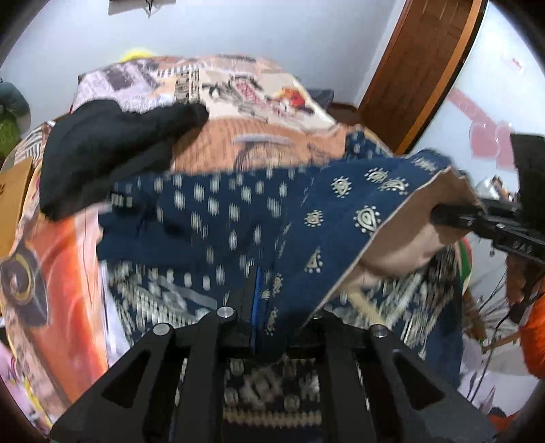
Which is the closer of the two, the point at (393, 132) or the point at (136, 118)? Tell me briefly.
The point at (136, 118).
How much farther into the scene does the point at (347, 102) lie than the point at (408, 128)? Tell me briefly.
1.6 ft more distance.
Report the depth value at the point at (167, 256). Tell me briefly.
Around 0.6 ft.
